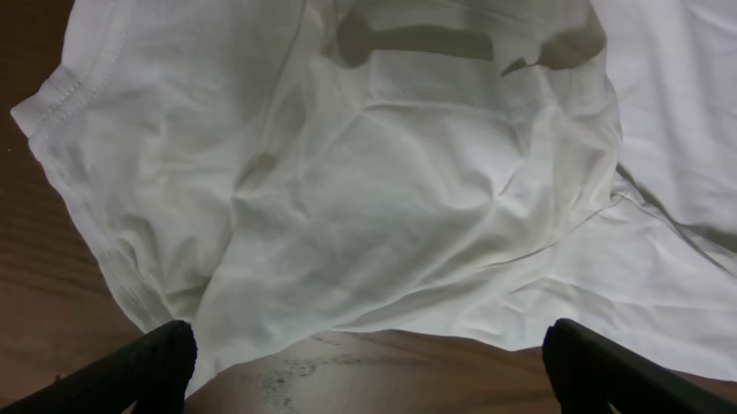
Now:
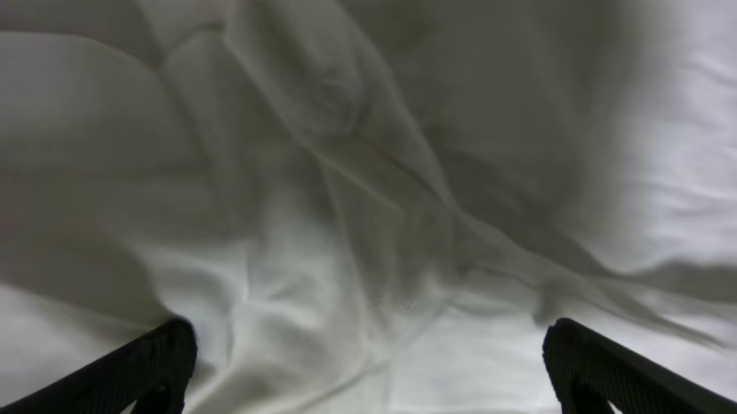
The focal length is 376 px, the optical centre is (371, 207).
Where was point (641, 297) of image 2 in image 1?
[688, 234]
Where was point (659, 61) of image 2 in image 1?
[710, 107]
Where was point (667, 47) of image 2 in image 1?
[715, 101]
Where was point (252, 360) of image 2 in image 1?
[494, 229]
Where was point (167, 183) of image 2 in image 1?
[489, 132]
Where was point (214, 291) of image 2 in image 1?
[490, 188]
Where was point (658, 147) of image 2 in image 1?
[705, 151]
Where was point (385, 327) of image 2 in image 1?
[560, 222]
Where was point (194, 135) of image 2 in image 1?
[506, 113]
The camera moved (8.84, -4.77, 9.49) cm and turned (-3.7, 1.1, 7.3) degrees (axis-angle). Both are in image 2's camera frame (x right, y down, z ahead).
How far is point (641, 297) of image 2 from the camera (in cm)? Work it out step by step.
Match in image 1: (688, 234)
Lens distortion: small
Without the rotation = (688, 234) rotated by (3.7, -1.1, -7.3) degrees = (675, 170)
Parallax in y = 170 − 297 = -127 px
Pixels from centre = 170 − 207 = -37 px
Depth = (focal length × move down − pixels from centre × move ahead) ÷ parallax = (376 × (-4.77) − (-37) × 9.49) ÷ (-127) = (-1793.52 − (-351.13)) ÷ (-127) = -1442.39 ÷ (-127) = 11.4 cm
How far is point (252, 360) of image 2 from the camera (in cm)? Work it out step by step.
Match in image 1: (494, 229)
Lens distortion: small
Without the rotation = (494, 229) rotated by (3.7, -1.1, -7.3) degrees = (486, 189)
Parallax in x = 486 − 252 = 234 px
Pixels from centre = 486 − 371 = 115 px
Depth = (focal length × move right − pixels from centre × move ahead) ÷ parallax = (376 × 8.84 − 115 × 9.49) ÷ 234 = (3323.84 − 1091.35) ÷ 234 = 2232.49 ÷ 234 = 9.5 cm
